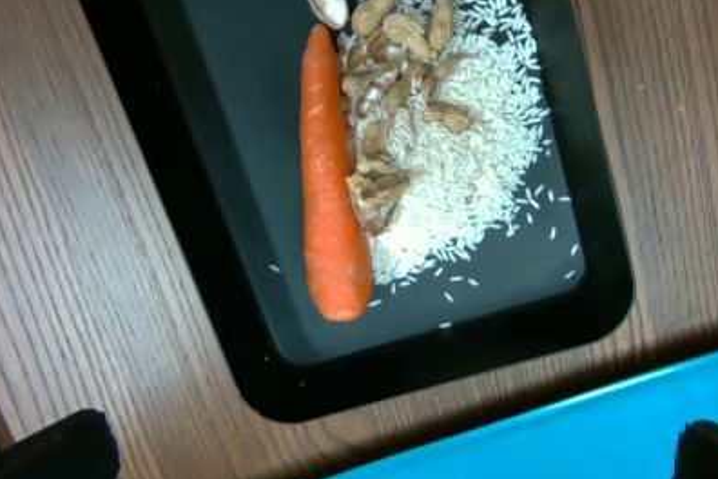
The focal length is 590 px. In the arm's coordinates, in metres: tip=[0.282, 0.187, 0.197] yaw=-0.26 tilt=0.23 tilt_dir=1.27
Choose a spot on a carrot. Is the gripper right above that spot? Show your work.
Carrot: at (336, 253)
Going straight down, the gripper lands at: (392, 222)
Gap right in the picture ~ -0.025 m
Gap up in the picture ~ -0.014 m
Picture right, in the arm's axes = (cos(yaw), sin(yaw)) = (cos(-0.26), sin(-0.26)) = (0.966, -0.257)
Picture up, in the arm's axes = (-sin(yaw), cos(yaw)) = (0.257, 0.966)
Move = gap right * picture right + gap up * picture up = -0.025 * (0.966, -0.257) + (-0.014) * (0.257, 0.966) = (-0.028, -0.007) m
Goal = tip + move = (0.282, 0.187) + (-0.028, -0.007) = (0.254, 0.180) m
Distance to move = sqrt((-0.028)**2 + (-0.007)**2) = 0.029 m
Lined up (within 0.02 m)? 0.029 >= 0.02, so no
